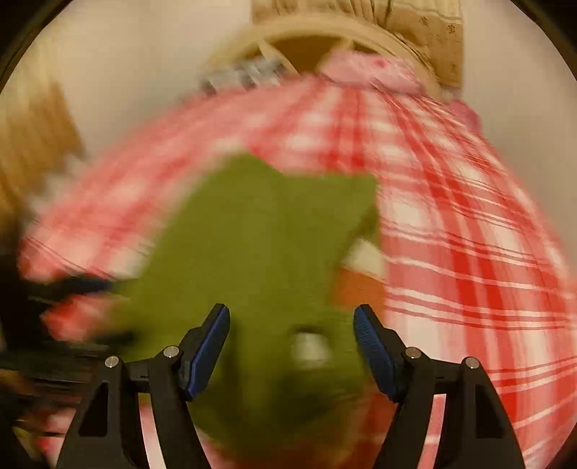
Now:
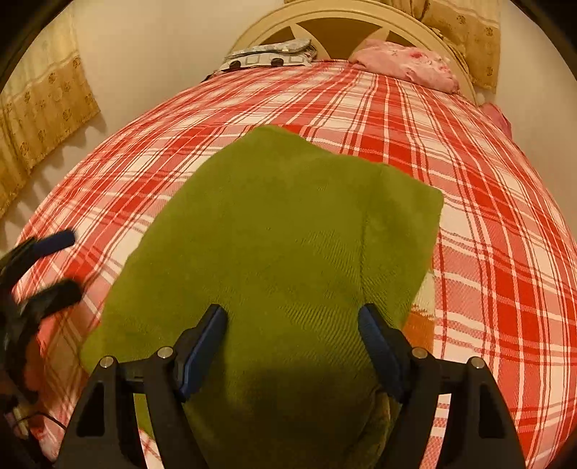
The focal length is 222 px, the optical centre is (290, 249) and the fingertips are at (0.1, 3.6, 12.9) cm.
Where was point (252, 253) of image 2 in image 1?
[245, 260]
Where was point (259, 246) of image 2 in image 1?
[250, 255]
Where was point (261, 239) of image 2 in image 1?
[251, 249]
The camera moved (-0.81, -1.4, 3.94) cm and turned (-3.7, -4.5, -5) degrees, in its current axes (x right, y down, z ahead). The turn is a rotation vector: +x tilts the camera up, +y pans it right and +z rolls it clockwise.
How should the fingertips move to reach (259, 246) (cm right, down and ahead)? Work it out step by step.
Same point in image 1: (250, 255)
Lens distortion: small
Without the rotation = (250, 255) rotated by (3.7, 4.5, 5) degrees = (268, 238)
Shift in x = 268 - 259 = 9 px, too small to triangulate
Estimated depth ≈ 14.5 cm
Right of the camera = (x - centre x) × depth / focal length = (259 - 290) × 14.5 / 222 = -2.0 cm
Down from the camera = (y - centre y) × depth / focal length = (246 - 249) × 14.5 / 222 = -0.2 cm
Offset = (right, down, depth) - fingertips = (-2.0, -0.2, 14.5) - (0.1, 3.6, 12.9) = (-2.1, -3.8, 1.6) cm
Is that point where the fingertips would close? no
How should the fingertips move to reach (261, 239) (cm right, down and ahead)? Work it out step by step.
Same point in image 1: (251, 249)
Lens distortion: small
Without the rotation = (251, 249) rotated by (3.7, 4.5, 5) degrees = (269, 232)
Shift in x = 269 - 261 = 8 px, too small to triangulate
Estimated depth ≈ 14.8 cm
Right of the camera = (x - centre x) × depth / focal length = (261 - 290) × 14.8 / 222 = -1.9 cm
Down from the camera = (y - centre y) × depth / focal length = (239 - 249) × 14.8 / 222 = -0.7 cm
Offset = (right, down, depth) - fingertips = (-1.9, -0.7, 14.8) - (0.1, 3.6, 12.9) = (-2.0, -4.3, 1.9) cm
Is that point where the fingertips would close? no
